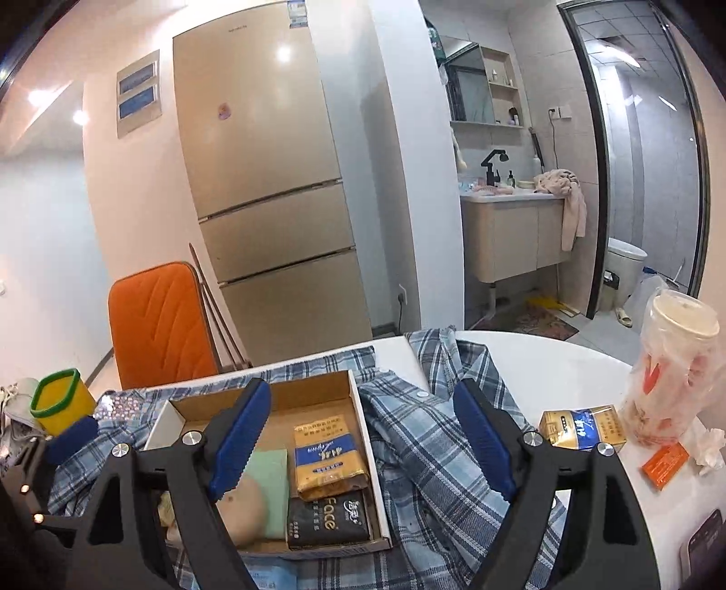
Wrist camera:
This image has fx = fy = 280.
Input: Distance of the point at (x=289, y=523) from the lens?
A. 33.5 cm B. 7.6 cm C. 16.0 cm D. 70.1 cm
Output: C
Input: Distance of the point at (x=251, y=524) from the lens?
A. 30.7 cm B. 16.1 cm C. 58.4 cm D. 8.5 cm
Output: B
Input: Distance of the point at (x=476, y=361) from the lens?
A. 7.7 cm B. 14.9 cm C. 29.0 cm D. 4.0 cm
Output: C
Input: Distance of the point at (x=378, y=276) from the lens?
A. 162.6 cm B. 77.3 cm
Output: A
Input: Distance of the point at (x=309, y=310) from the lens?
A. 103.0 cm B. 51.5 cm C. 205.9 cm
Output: A
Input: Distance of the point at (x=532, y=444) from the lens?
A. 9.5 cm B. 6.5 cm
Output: B
